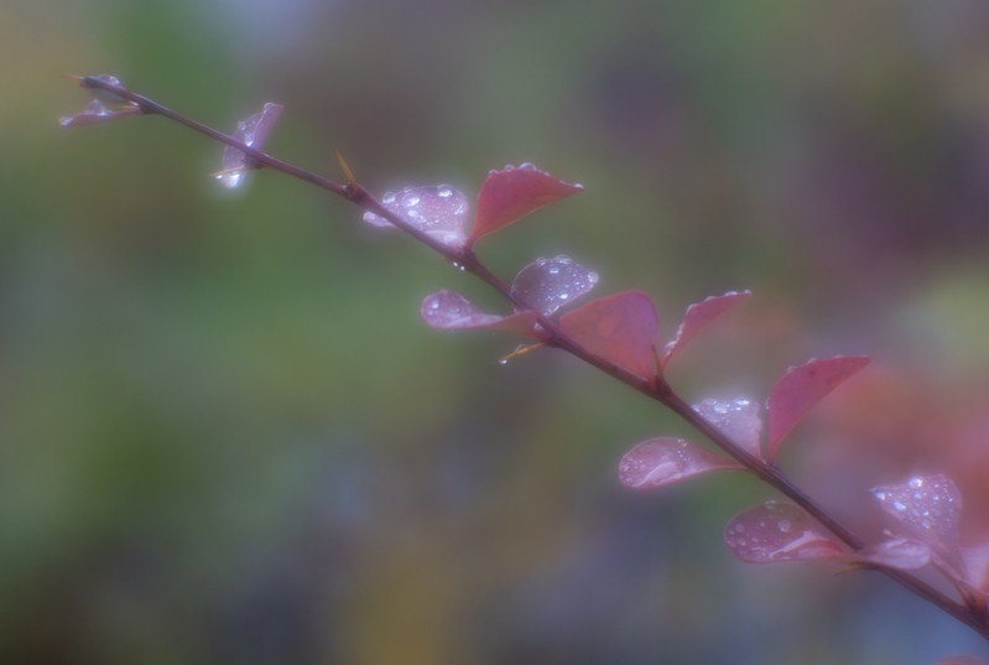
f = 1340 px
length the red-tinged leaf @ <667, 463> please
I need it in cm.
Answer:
Approximately 1.4 cm
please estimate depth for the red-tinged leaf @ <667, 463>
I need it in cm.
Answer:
Approximately 15.2 cm
